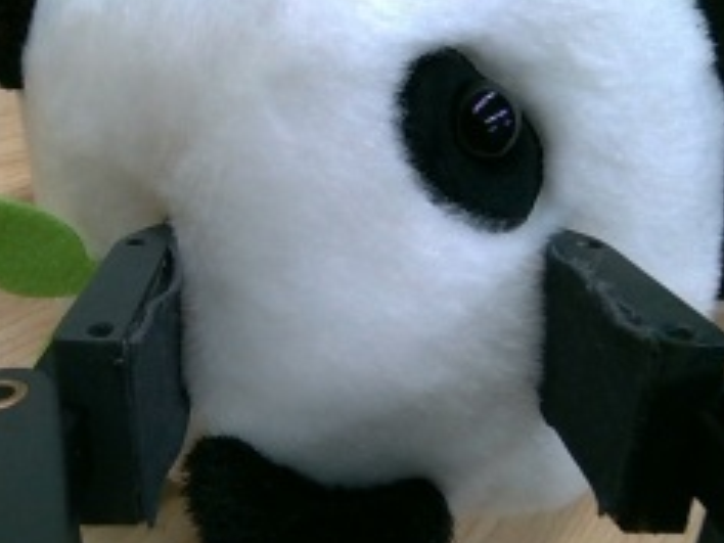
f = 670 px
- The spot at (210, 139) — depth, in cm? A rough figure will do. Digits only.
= 10
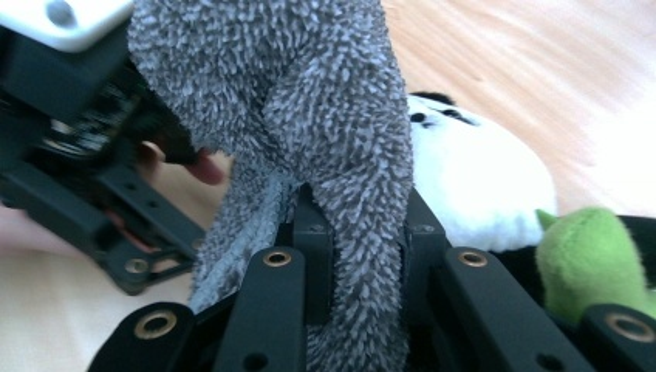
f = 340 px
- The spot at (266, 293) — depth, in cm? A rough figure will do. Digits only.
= 6
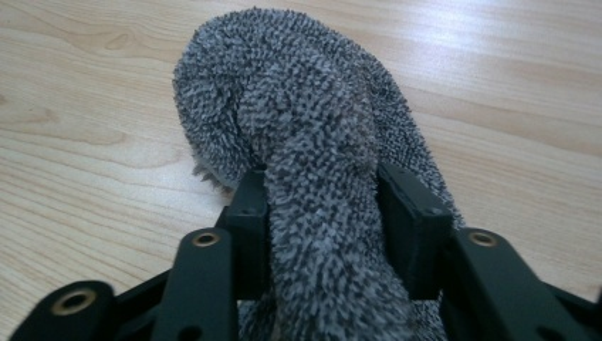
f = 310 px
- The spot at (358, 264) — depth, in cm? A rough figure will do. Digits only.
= 7
